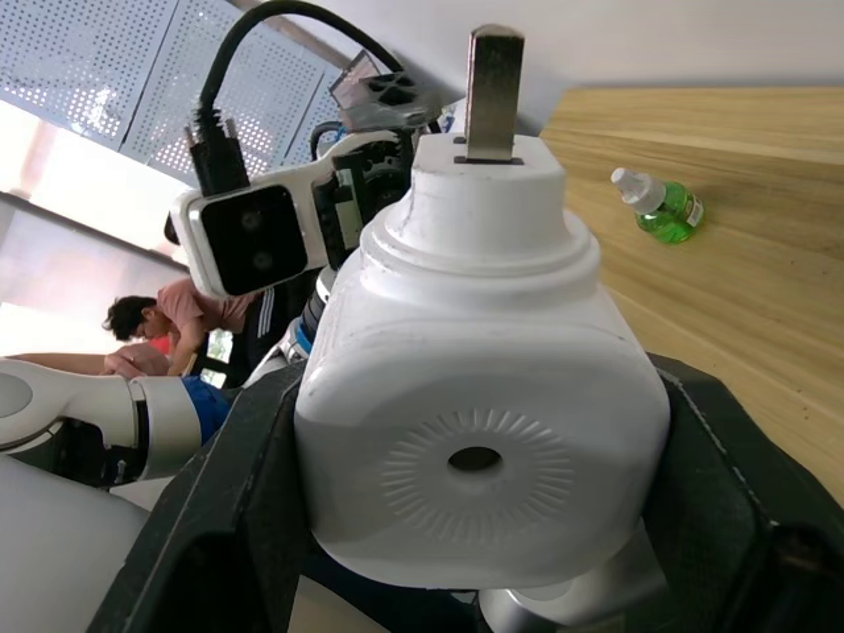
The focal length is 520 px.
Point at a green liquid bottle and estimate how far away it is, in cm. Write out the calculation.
Pixel: (669, 211)
Edge pixels: (638, 226), (667, 182)
Span in pixels = √((667 - 638)² + (226 - 182)²) = 53 px
Actual span ≈ 4.0 cm
Distance = focal length · actual span / span in pixels = 520 · 4.0 / 53 = 39.2 cm
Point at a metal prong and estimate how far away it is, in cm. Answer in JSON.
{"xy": [496, 46], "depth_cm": 6.9}
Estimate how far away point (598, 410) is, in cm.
7.1
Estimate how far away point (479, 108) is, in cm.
7.3
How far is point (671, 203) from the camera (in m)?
0.385
